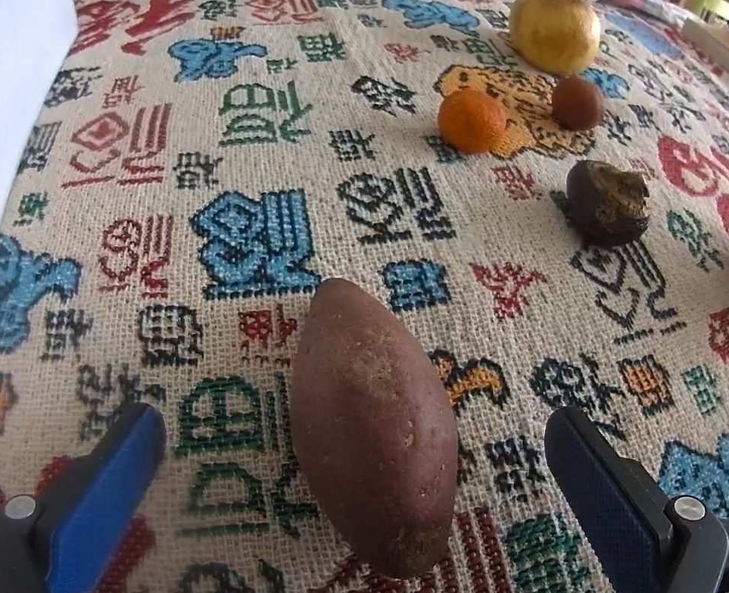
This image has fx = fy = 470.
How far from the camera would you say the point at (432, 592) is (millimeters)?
The point at (432, 592) sits about 106 millimeters away.
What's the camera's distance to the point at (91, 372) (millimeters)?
Close to 129 millimeters.
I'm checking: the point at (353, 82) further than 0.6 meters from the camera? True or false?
false
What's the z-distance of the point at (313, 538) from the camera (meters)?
Around 0.112 meters.
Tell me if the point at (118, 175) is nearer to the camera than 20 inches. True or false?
true
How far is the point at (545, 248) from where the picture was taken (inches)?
About 7.0 inches from the camera.
